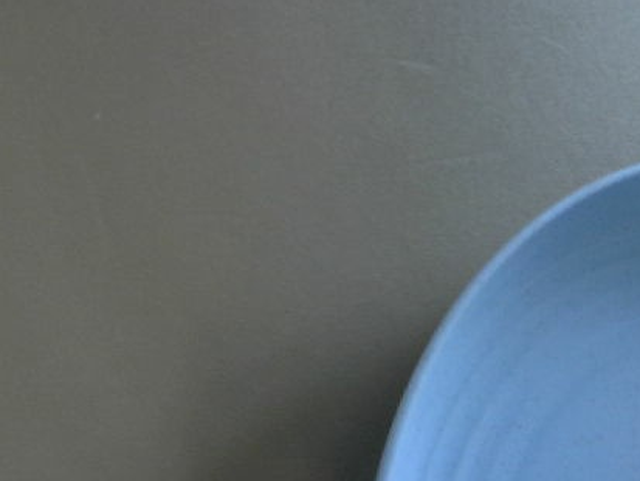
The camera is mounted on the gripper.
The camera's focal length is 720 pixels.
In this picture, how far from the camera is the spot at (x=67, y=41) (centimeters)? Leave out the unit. 17.7
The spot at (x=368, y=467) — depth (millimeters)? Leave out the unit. 178
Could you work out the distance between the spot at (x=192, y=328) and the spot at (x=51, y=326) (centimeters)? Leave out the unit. 3.2
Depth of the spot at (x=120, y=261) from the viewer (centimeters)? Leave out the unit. 17.2
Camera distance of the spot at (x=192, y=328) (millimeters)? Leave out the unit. 173
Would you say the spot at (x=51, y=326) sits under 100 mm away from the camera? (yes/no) no
